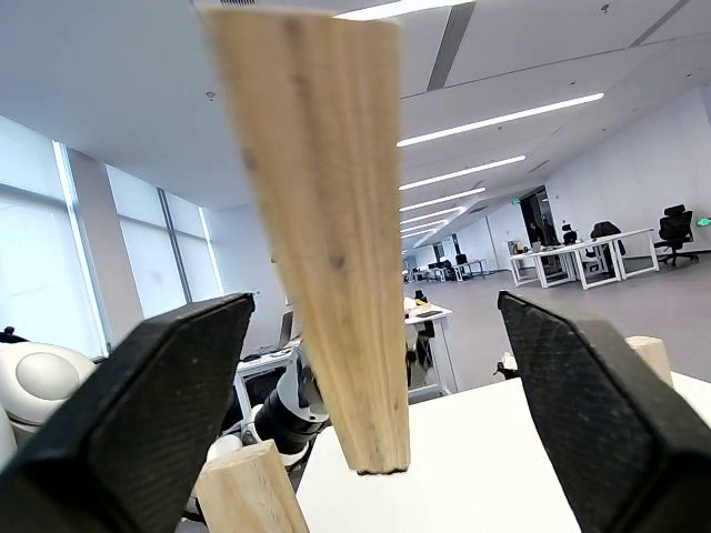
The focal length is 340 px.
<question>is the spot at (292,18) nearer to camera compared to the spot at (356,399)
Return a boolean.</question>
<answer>true</answer>
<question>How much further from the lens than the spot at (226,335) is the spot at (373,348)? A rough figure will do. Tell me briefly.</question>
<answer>Something like 22 mm.</answer>
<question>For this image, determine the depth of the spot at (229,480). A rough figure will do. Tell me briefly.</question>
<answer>The depth is 201 mm.</answer>
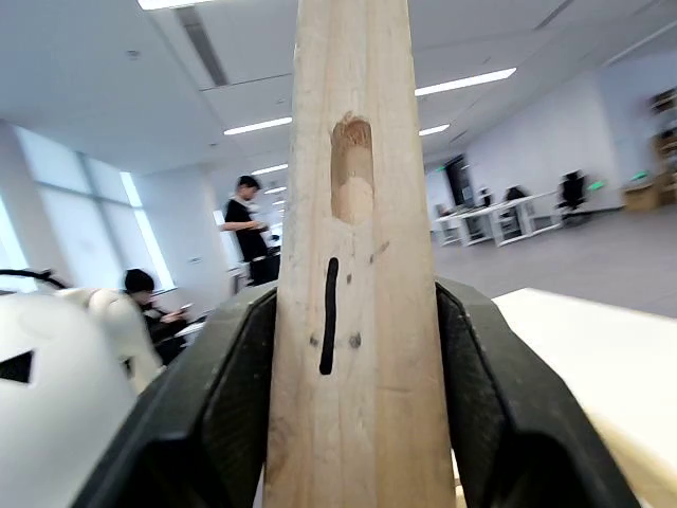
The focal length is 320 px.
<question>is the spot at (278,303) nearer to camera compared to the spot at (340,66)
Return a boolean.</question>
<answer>true</answer>
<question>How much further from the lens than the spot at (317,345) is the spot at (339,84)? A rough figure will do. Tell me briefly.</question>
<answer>Something like 26 mm.</answer>
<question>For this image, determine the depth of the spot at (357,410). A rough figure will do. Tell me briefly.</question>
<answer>The depth is 70 mm.</answer>
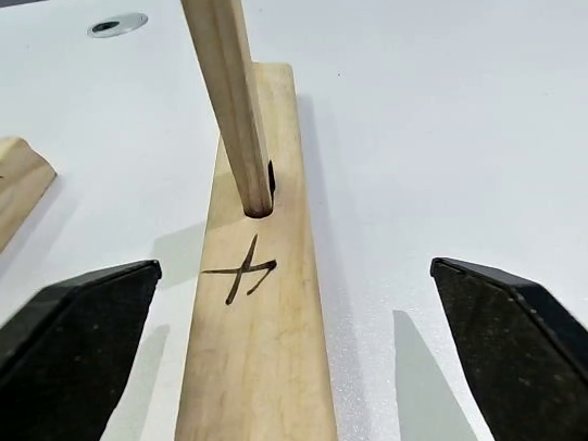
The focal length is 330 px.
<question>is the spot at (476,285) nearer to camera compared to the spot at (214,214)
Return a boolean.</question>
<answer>true</answer>
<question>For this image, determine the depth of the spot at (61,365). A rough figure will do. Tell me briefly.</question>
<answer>The depth is 57 mm.</answer>
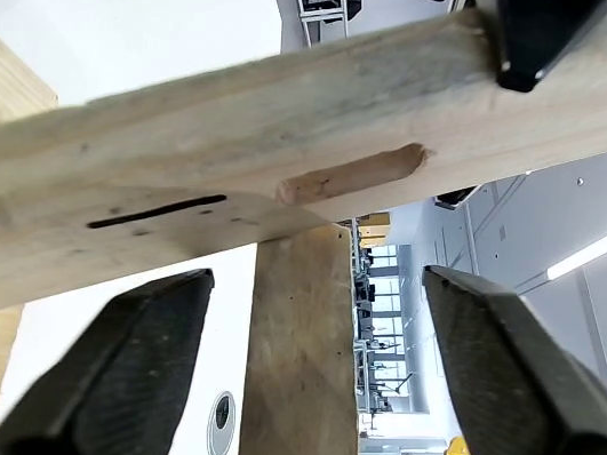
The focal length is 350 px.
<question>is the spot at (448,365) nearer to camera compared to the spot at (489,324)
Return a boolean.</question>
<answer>false</answer>
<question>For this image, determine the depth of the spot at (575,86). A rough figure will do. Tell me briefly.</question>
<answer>The depth is 65 mm.</answer>
